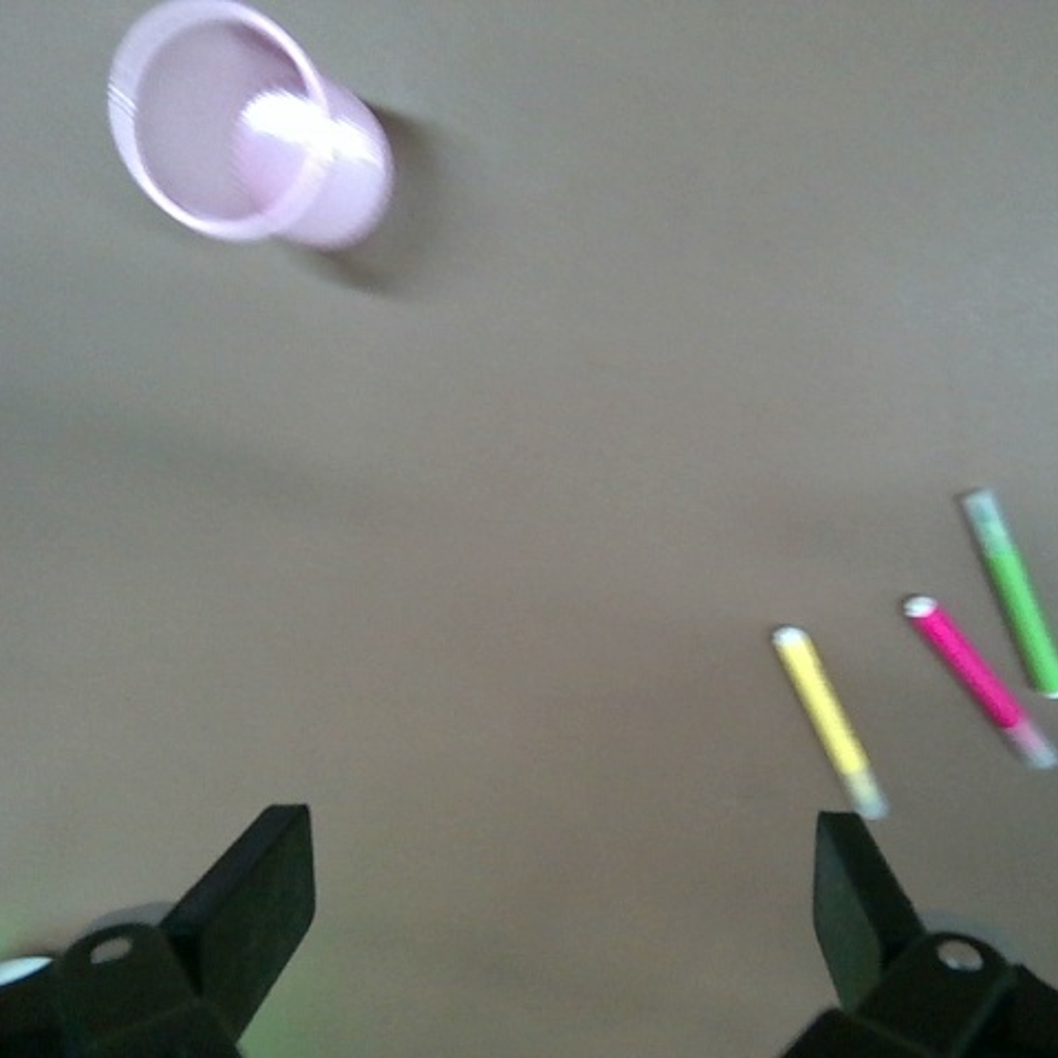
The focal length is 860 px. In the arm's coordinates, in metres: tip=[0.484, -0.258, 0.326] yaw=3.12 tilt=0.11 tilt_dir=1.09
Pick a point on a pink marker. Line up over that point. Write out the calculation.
Pink marker: pixel (924, 611)
Spot straight below the gripper: (630, 539)
Error right in the picture ≈ 0.166 m
Error up in the picture ≈ -0.043 m
Picture right, in the arm's axes = (cos(yaw), sin(yaw)) = (cos(3.12), sin(3.12)) = (-1.000, 0.022)
Picture up, in the arm's axes = (-sin(yaw), cos(yaw)) = (-0.022, -1.000)
Move = error right * picture right + error up * picture up = 0.166 * (-1.000, 0.022) + (-0.043) * (-0.022, -1.000) = (-0.165, 0.047) m
New position = tip + move = (0.484, -0.258) + (-0.165, 0.047) = (0.319, -0.211) m
Length of the move = sqrt((-0.165)^2 + 0.047^2) = 0.172 m
Lined up before the move (within 0.02 m)? 0.172 >= 0.02, so no
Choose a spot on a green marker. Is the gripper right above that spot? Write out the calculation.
Green marker: pixel (1006, 571)
Spot straight below the gripper: (630, 539)
Error right in the picture ≈ 0.208 m
Error up in the picture ≈ -0.020 m
Picture right, in the arm's axes = (cos(yaw), sin(yaw)) = (cos(3.12), sin(3.12)) = (-1.000, 0.022)
Picture up, in the arm's axes = (-sin(yaw), cos(yaw)) = (-0.022, -1.000)
Move = error right * picture right + error up * picture up = 0.208 * (-1.000, 0.022) + (-0.020) * (-0.022, -1.000) = (-0.208, 0.025) m
New position = tip + move = (0.484, -0.258) + (-0.208, 0.025) = (0.276, -0.233) m
Length of the move = sqrt((-0.208)^2 + 0.025^2) = 0.209 m
Lined up (within 0.02 m)? 0.209 >= 0.02, so no
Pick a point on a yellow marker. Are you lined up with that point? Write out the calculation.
Yellow marker: pixel (792, 640)
Spot straight below the gripper: (630, 539)
Error right in the picture ≈ 0.091 m
Error up in the picture ≈ -0.060 m
Picture right, in the arm's axes = (cos(yaw), sin(yaw)) = (cos(3.12), sin(3.12)) = (-1.000, 0.022)
Picture up, in the arm's axes = (-sin(yaw), cos(yaw)) = (-0.022, -1.000)
Move = error right * picture right + error up * picture up = 0.091 * (-1.000, 0.022) + (-0.060) * (-0.022, -1.000) = (-0.090, 0.062) m
New position = tip + move = (0.484, -0.258) + (-0.090, 0.062) = (0.394, -0.196) m
Length of the move = sqrt((-0.090)^2 + 0.062^2) = 0.109 m
Lined up (within 0.02 m)? 0.109 >= 0.02, so no
